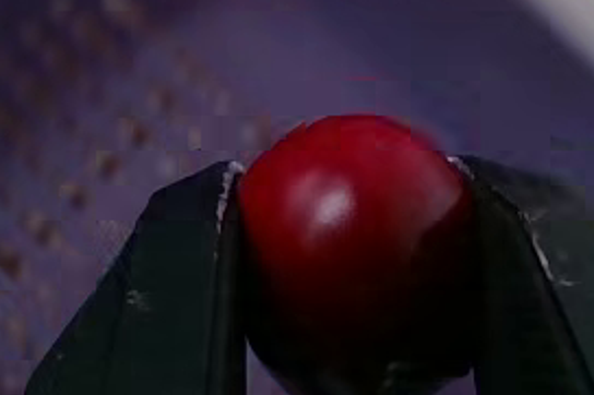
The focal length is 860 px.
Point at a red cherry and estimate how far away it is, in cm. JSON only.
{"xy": [354, 208], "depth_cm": 8.0}
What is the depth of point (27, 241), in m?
0.154
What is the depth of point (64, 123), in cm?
15.8
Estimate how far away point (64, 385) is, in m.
0.064
